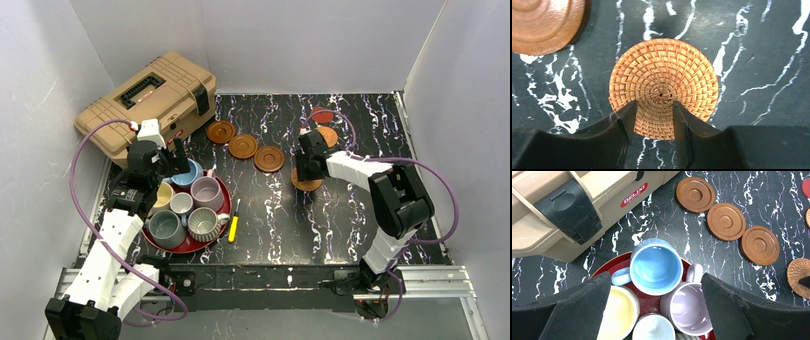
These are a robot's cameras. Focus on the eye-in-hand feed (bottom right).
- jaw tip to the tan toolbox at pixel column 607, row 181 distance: 14cm.
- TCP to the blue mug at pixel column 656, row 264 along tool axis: 11cm.
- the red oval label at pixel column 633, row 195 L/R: Left.
